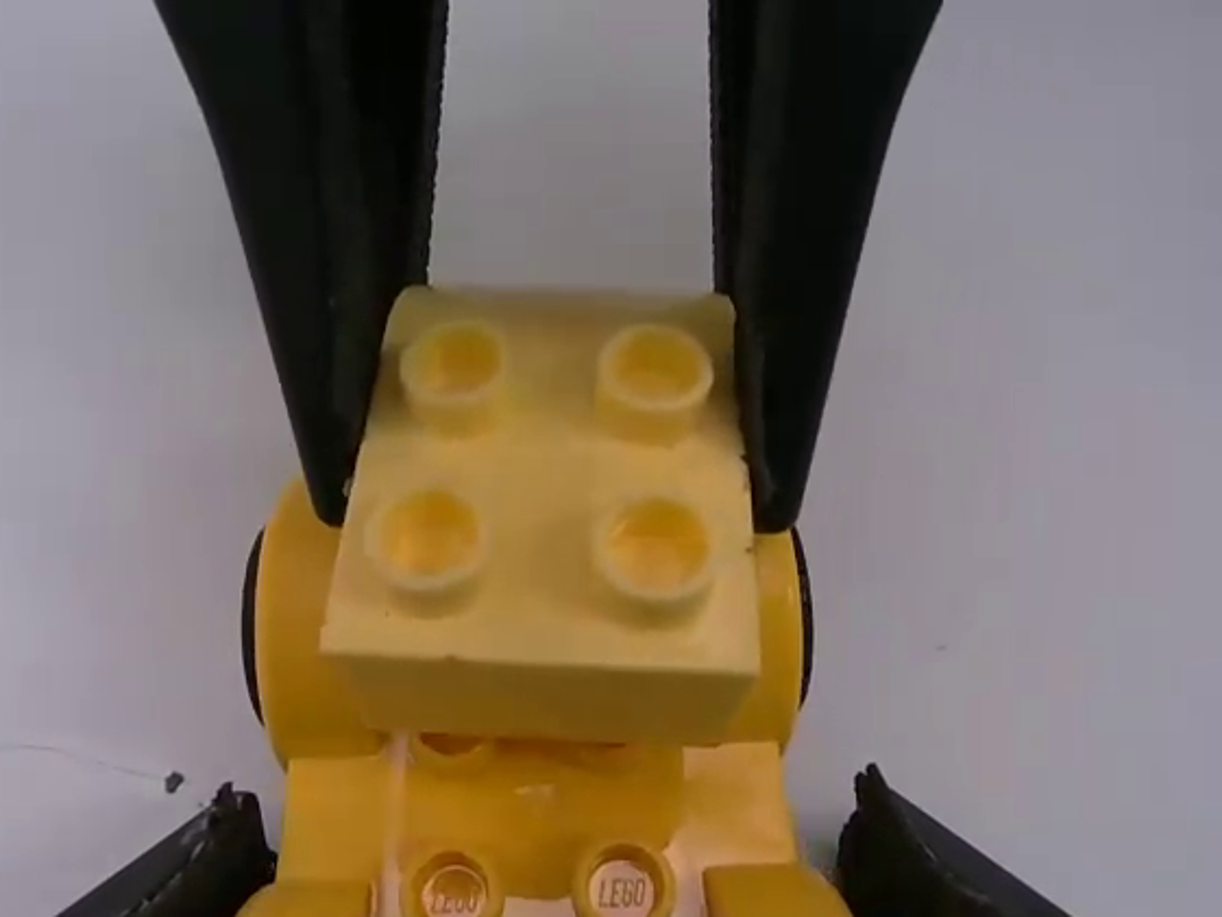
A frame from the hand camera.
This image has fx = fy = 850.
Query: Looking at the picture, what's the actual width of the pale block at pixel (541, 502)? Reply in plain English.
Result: Roughly 34 mm.
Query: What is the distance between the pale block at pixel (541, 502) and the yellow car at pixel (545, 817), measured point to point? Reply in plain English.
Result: It's about 34 mm.
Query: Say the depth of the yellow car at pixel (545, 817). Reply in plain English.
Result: 86 mm or so.
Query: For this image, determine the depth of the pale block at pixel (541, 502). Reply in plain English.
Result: 73 mm or so.
